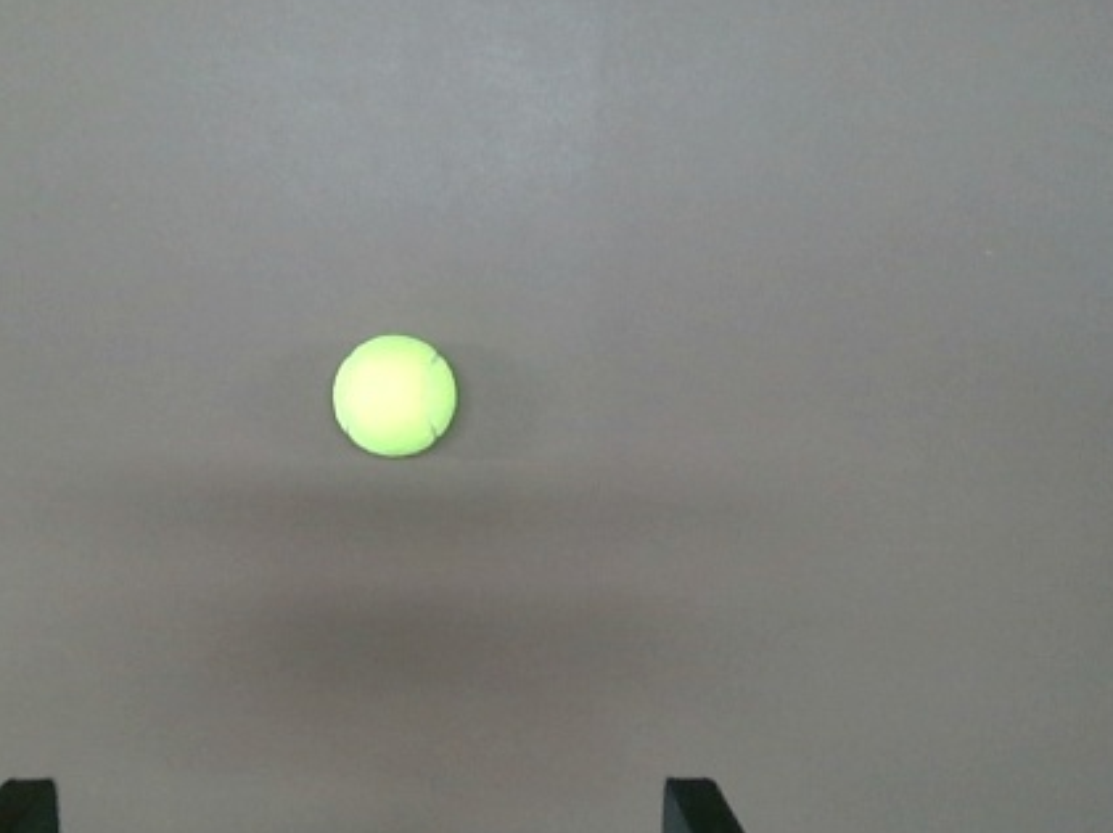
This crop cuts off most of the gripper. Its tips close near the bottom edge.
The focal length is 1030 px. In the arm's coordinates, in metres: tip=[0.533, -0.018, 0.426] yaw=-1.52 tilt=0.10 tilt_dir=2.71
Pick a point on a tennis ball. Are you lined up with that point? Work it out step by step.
Tennis ball: pixel (395, 390)
Spot straight below the gripper: (444, 394)
Offset right in the picture ≈ -0.025 m
Offset up in the picture ≈ 0.004 m
Picture right, in the arm's axes = (cos(yaw), sin(yaw)) = (cos(-1.52), sin(-1.52)) = (0.051, -0.999)
Picture up, in the arm's axes = (-sin(yaw), cos(yaw)) = (0.999, 0.051)
Move = offset right × picture right + offset up × picture up = -0.025 × (0.051, -0.999) + 0.004 × (0.999, 0.051) = (0.003, 0.025) m
Target = tip + move = (0.533, -0.018) + (0.003, 0.025) = (0.536, 0.007) m
Distance to move = √(0.003² + 0.025²) = 0.025 m
Lined up (within 0.02 m)? 0.025 ≥ 0.02, so no
